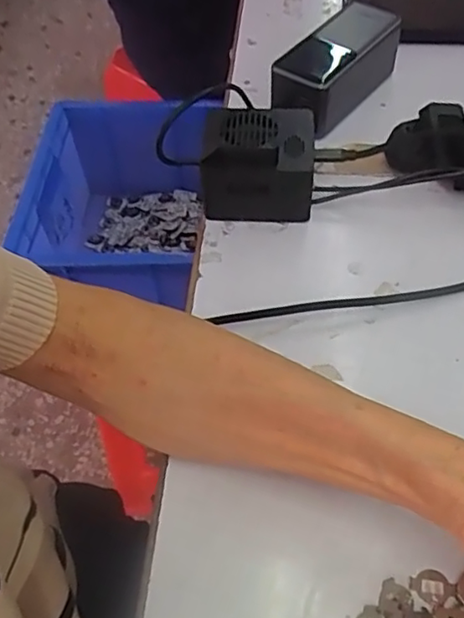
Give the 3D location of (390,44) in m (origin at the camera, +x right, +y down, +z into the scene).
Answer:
(0.141, -0.232, 0.539)

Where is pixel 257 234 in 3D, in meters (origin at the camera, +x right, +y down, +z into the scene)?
(0.019, -0.052, 0.426)

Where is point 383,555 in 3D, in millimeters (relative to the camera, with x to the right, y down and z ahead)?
(73, 119, 273)

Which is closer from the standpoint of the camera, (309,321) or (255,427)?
(255,427)

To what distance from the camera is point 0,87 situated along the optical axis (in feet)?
7.356

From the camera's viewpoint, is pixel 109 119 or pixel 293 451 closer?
pixel 293 451

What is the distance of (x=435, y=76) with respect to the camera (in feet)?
1.895

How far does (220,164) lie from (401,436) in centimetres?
22.6

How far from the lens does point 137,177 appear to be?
0.919m

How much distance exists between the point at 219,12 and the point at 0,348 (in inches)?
31.45

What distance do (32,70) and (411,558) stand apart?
2.365 meters

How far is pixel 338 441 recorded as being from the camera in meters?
0.260

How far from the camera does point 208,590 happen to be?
10.63 inches

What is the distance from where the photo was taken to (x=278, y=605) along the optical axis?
0.864 feet

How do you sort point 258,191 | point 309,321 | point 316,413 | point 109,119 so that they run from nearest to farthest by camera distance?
point 316,413 < point 309,321 < point 258,191 < point 109,119

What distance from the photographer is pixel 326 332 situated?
367 millimetres

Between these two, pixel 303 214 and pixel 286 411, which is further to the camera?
pixel 303 214

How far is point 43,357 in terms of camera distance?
300mm

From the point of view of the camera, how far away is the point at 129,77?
123.4 cm

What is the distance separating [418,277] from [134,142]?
0.597m

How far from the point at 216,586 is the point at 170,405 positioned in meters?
0.089

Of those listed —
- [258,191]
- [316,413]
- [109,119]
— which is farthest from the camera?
[109,119]

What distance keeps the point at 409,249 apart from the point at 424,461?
0.666 feet
